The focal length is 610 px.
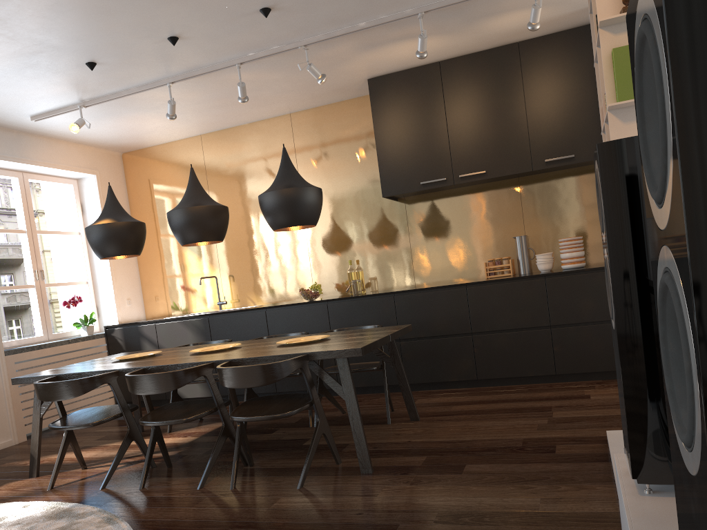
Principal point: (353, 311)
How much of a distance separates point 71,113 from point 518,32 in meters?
3.82

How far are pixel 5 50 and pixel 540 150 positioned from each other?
3.93 m

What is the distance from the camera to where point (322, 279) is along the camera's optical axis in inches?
246

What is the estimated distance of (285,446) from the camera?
404 cm

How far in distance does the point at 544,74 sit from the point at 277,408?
11.5ft

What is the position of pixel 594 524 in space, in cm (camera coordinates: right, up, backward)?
(92, -81, -233)

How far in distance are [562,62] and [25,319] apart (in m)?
57.7

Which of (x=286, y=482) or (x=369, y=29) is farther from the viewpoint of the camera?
(x=369, y=29)

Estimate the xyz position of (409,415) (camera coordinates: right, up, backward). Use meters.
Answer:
(0.39, -0.74, -4.29)

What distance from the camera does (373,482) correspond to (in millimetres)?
3115

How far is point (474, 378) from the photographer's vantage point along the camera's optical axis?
5116mm

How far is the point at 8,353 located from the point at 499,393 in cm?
418

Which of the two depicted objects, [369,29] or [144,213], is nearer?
[369,29]

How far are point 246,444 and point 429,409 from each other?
153cm

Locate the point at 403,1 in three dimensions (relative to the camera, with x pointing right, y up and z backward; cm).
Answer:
(33, 201, -397)

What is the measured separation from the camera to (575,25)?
189 inches

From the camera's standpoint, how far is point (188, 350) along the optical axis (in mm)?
4436

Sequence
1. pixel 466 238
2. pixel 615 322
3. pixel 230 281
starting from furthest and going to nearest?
pixel 230 281
pixel 466 238
pixel 615 322

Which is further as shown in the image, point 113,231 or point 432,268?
point 432,268

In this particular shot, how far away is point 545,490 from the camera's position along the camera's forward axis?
272 cm

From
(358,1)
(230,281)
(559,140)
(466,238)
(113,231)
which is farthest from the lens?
(230,281)

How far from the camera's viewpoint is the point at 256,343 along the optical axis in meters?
4.33

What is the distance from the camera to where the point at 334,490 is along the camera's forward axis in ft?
10.1
